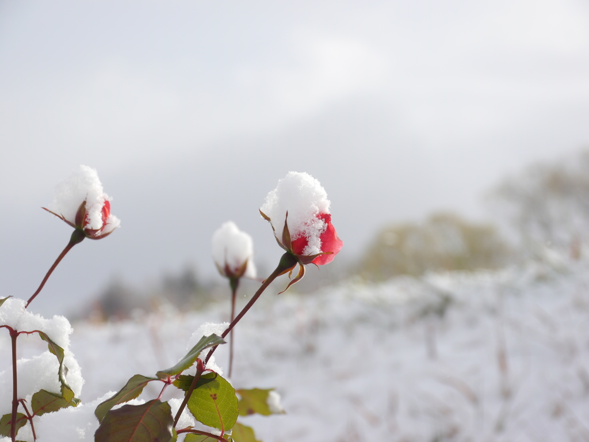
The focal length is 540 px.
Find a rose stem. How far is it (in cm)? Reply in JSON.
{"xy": [72, 243], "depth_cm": 33.9}
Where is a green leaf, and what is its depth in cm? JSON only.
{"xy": [62, 370], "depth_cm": 29.4}
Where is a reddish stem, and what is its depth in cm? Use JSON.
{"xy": [277, 272], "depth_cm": 30.4}
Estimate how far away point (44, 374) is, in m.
0.325
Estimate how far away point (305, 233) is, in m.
0.303
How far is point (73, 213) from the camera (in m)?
0.344
